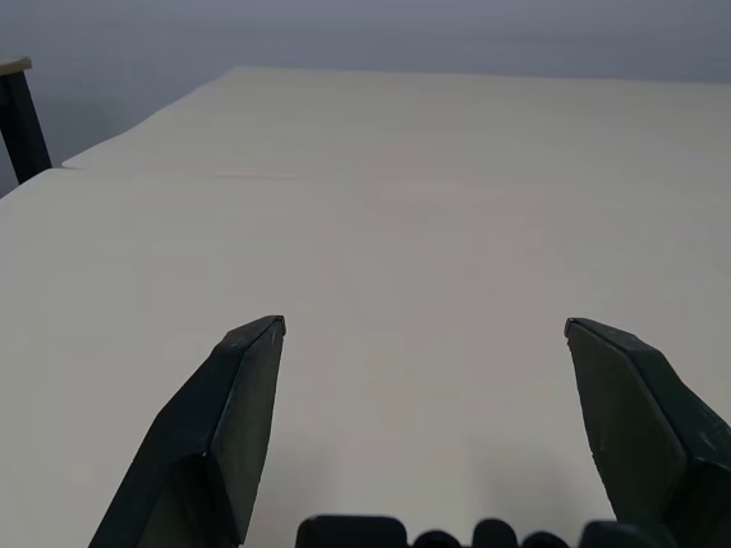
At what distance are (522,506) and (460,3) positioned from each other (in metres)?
0.870

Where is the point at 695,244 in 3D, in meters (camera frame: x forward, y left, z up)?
(0.297, -0.199, 0.018)

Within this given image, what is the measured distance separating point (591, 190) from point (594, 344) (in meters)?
0.302

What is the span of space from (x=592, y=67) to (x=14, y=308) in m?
0.883

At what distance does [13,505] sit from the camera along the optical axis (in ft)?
0.516

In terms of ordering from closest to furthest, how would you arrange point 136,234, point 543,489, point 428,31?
point 543,489
point 136,234
point 428,31

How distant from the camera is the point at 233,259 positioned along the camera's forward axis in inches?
11.31

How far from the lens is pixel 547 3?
2.668ft

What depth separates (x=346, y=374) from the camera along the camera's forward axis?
0.205m

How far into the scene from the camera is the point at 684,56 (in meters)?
0.804

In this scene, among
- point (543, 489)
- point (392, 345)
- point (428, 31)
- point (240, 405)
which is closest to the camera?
point (240, 405)

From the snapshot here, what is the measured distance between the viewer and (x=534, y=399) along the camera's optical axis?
0.191 m

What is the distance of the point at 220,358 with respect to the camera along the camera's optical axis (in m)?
0.096

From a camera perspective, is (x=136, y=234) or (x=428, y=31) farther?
(x=428, y=31)

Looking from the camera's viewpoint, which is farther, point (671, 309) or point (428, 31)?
point (428, 31)

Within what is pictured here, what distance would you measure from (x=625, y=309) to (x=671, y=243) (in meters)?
0.091

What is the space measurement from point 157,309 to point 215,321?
0.105ft

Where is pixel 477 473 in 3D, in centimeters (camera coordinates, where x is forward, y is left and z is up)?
(16.4, -3.7, -6.6)

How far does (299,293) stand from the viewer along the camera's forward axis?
0.257 m

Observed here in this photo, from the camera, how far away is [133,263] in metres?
0.284

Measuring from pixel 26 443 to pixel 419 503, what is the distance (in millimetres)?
138

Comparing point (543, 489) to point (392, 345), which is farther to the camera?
point (392, 345)

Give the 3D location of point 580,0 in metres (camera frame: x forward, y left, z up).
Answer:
(0.803, -0.346, 0.440)
